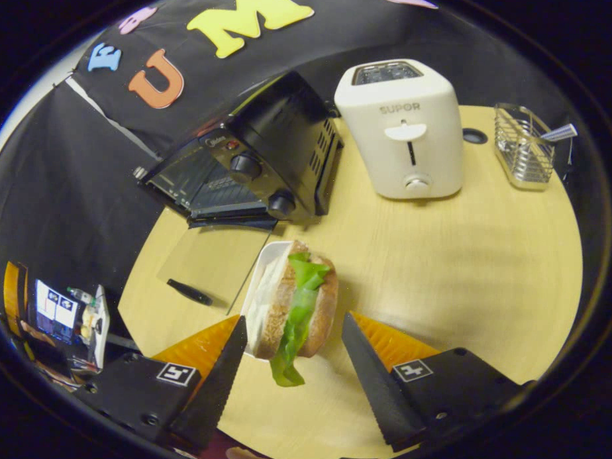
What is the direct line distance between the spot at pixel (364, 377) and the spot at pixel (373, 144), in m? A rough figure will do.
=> ~0.21 m
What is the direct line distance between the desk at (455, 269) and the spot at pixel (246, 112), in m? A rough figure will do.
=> ~0.26 m
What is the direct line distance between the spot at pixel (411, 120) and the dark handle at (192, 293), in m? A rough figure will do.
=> ~0.34 m
